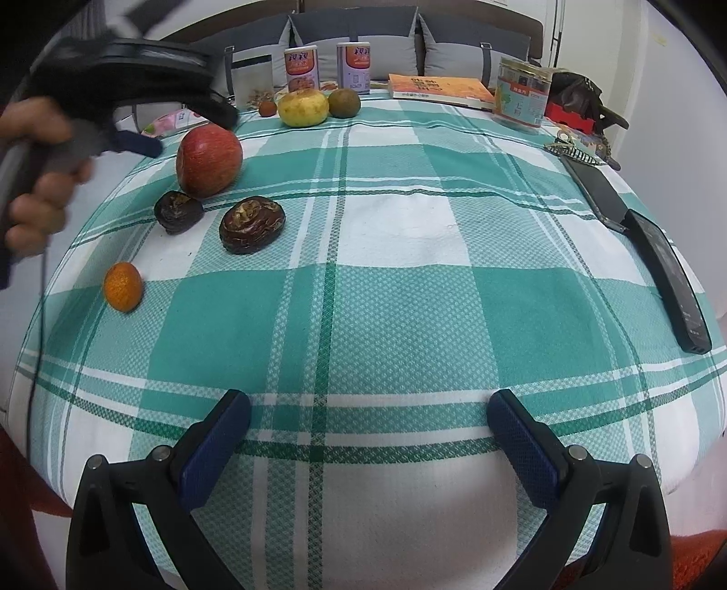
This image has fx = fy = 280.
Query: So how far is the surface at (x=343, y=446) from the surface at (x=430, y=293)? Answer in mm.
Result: 85 millimetres
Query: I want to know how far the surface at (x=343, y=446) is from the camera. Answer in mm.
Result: 99 millimetres
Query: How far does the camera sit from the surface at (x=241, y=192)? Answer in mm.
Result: 207 millimetres
